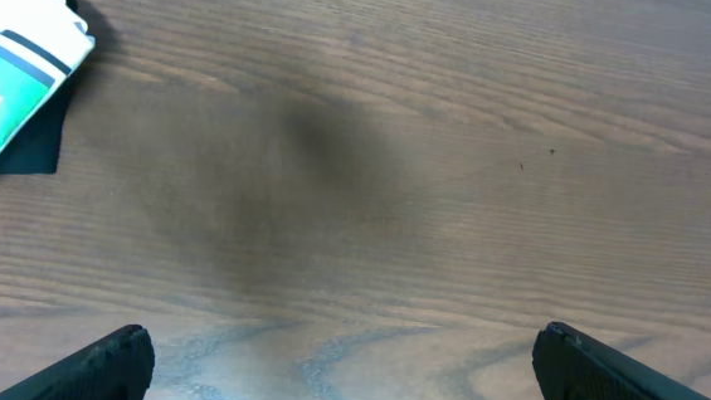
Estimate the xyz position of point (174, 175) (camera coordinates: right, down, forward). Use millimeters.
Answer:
(-138, -19, 307)

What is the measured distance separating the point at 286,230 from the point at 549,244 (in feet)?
0.73

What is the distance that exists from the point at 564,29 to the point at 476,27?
0.10m

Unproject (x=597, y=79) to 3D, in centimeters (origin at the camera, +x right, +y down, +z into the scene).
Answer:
(24.6, -12.3, 42.1)

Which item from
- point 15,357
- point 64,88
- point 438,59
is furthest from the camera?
point 438,59

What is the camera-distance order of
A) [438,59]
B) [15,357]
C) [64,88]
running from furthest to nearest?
[438,59] → [64,88] → [15,357]

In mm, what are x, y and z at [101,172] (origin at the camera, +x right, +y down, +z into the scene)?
(-188, -20, 296)

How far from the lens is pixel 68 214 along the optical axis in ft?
0.93

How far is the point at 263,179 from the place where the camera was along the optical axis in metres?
0.32

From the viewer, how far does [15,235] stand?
0.27 meters

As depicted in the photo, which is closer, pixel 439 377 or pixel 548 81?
pixel 439 377

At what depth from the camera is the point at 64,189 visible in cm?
28.8

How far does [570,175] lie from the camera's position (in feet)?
1.25

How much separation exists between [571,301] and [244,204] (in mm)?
279

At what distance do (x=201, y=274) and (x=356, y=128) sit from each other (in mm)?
170

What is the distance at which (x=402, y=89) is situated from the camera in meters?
0.37

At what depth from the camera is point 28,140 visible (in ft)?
0.95

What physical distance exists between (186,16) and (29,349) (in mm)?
279

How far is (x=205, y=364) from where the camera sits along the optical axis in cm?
27.4

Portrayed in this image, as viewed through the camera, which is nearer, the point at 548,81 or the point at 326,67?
the point at 326,67

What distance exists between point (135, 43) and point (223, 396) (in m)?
0.28

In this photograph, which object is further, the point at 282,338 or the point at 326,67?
the point at 326,67

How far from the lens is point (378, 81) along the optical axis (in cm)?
36.8
